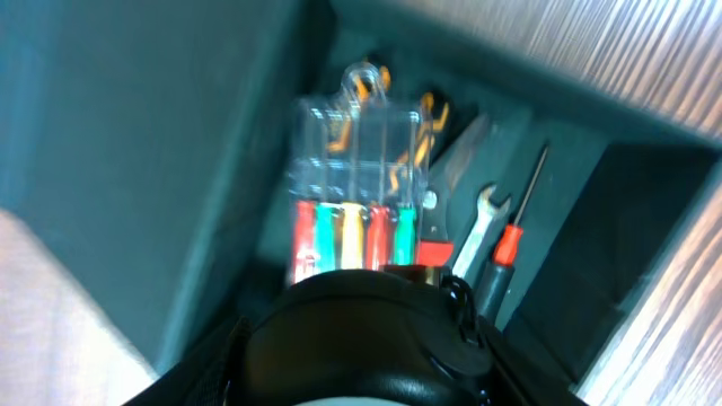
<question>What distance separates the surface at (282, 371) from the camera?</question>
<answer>~6.3 centimeters.</answer>
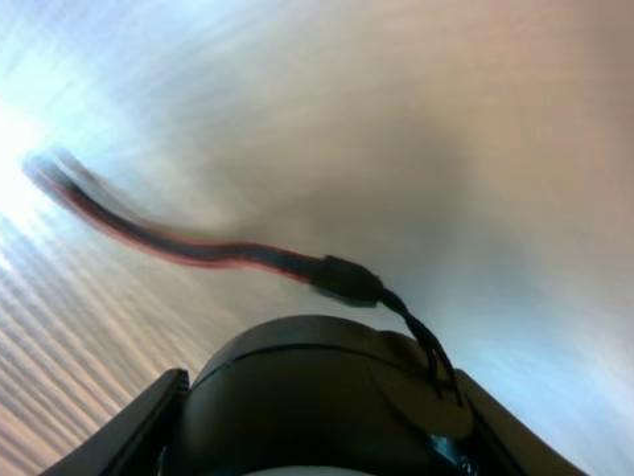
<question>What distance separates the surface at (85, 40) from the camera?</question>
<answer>~12.0 centimeters.</answer>
